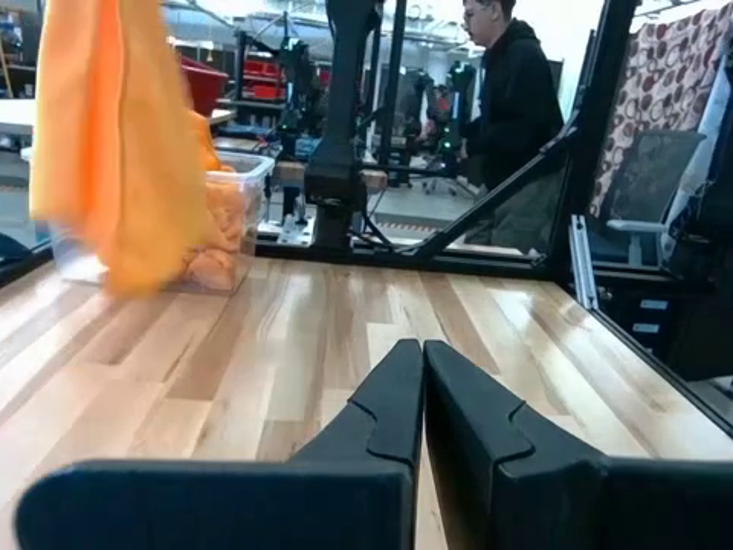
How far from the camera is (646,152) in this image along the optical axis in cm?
256.5

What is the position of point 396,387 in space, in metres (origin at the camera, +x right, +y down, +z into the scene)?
(0.005, 0.018, 0.079)

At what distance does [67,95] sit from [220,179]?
0.154 meters

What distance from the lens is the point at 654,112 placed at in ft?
8.084

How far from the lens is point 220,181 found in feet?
1.739

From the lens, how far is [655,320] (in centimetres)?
81.7

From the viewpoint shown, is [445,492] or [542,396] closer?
[445,492]

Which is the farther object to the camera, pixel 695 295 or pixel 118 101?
pixel 695 295

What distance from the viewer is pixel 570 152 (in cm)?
73.2

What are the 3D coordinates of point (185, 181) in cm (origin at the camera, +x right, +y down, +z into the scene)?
(-17.9, -9.3, 49.6)

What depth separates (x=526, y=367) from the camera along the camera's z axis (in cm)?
51.2

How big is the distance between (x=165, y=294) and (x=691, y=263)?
2.678 ft

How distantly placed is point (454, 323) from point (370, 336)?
11.9 centimetres

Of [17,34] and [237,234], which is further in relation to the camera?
[17,34]

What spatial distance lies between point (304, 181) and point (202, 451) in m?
0.446

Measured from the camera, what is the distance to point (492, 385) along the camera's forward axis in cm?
7.8

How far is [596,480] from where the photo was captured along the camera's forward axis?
0.124 feet

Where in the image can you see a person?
[515,92]
